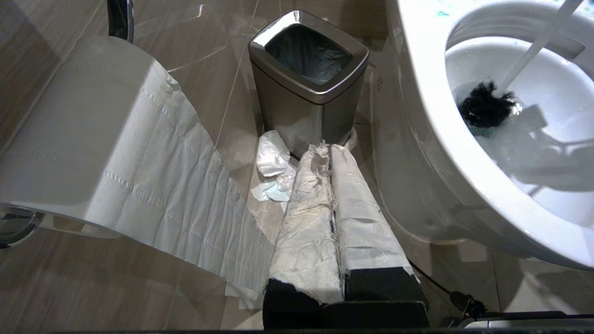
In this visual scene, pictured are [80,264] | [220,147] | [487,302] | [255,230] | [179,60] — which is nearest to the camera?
[80,264]

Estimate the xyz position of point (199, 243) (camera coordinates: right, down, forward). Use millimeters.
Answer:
(-85, 63, 262)

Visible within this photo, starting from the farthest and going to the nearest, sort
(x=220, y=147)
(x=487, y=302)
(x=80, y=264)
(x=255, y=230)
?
(x=487, y=302) → (x=220, y=147) → (x=255, y=230) → (x=80, y=264)

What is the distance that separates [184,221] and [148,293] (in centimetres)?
18.5

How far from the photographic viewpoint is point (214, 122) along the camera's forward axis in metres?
0.526

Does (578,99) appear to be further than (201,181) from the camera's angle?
Yes

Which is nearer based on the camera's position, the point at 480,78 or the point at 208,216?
the point at 208,216

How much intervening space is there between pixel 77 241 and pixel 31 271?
39mm

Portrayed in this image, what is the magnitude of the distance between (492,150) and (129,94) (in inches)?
24.39

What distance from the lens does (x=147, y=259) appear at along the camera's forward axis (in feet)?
1.130

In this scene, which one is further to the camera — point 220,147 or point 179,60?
point 220,147

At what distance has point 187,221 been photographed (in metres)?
0.236

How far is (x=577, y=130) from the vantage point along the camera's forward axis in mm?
506

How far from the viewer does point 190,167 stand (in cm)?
23.2

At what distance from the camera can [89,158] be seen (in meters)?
0.147

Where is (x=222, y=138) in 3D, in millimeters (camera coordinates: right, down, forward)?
(-143, -60, 573)

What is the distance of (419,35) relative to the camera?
1.538 feet

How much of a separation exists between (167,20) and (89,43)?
241 millimetres

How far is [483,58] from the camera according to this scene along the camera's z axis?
57.4 centimetres

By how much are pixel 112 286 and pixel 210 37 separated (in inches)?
15.21

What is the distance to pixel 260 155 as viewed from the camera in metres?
0.842

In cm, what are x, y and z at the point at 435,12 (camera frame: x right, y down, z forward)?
(22.2, -25.5, 48.9)

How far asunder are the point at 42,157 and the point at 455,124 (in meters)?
0.412
